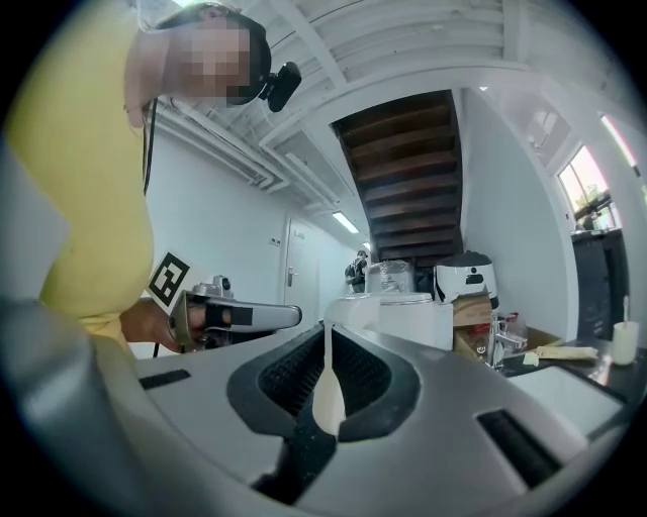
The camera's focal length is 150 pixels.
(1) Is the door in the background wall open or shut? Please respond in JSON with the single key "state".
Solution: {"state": "shut"}
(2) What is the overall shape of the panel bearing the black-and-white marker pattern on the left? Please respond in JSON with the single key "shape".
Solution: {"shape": "square"}
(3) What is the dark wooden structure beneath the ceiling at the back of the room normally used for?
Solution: It is a staircase, normally used for walking between floors of a building.
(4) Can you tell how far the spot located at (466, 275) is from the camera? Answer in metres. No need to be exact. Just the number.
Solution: 1.0
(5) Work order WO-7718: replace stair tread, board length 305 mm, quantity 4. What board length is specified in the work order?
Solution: 305 mm
